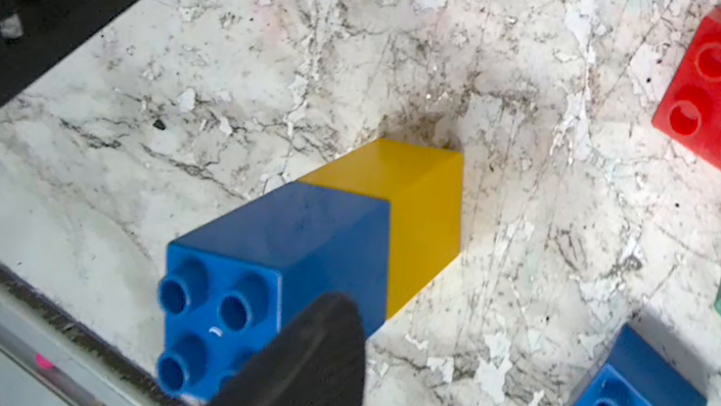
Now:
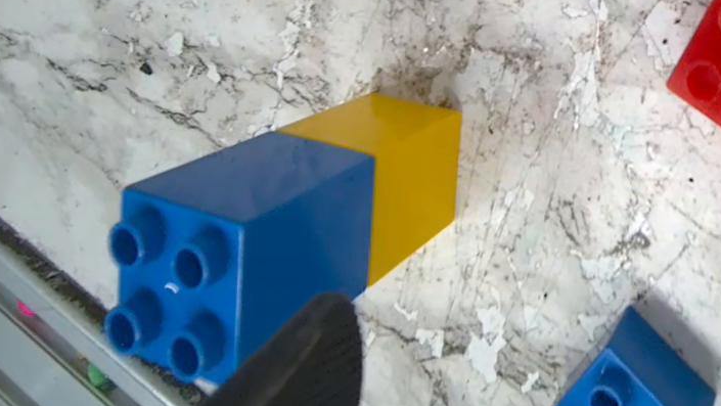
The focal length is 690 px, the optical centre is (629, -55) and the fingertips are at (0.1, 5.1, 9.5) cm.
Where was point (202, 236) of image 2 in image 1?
[243, 283]
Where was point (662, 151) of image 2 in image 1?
[649, 180]
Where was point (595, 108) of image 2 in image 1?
[587, 144]
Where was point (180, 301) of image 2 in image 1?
[224, 343]
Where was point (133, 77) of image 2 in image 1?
[146, 133]
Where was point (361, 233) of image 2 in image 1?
[380, 272]
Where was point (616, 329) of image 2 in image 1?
[613, 346]
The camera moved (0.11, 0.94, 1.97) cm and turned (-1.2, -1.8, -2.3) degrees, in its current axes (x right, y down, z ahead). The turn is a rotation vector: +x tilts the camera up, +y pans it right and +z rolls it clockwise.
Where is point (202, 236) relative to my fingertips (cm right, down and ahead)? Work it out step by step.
In image 1: (243, 283)
Lens distortion: small
With the camera's turn undone = (243, 283) rotated by (1.2, 1.8, 2.3) degrees = (262, 245)
Parallax in x = 262 − 202 = 60 px
Pixels from centre = 262 − 629 = -367 px
Depth = (focal length × move right − pixels from centre × move ahead) / parallax = (690 × 0.11 − (-367) × 1.97) / 60 = (75.9 − (-722.99)) / 60 = 798.89 / 60 = 13.3 cm
Right of the camera ≈ -8.3 cm
Down from the camera ≈ 5.2 cm
Offset = (right, down, depth) − fingertips = (-8.3, 5.2, 13.3) − (0.1, 5.1, 9.5) = (-8.4, 0.1, 3.8) cm
Would closing now pinch that exact spot? no
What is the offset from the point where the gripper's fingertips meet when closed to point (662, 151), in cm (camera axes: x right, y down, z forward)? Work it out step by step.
In image 1: (649, 180)
Lens distortion: small, but non-square pixels can throw off triangulation
Estimated depth ≈ 18.5 cm
Right of the camera ≈ 0.9 cm
Down from the camera ≈ 5.2 cm
Offset = (right, down, depth) − fingertips = (0.9, 5.2, 18.5) − (0.1, 5.1, 9.5) = (0.8, 0.1, 9.0) cm
Would closing now pinch that exact spot? no
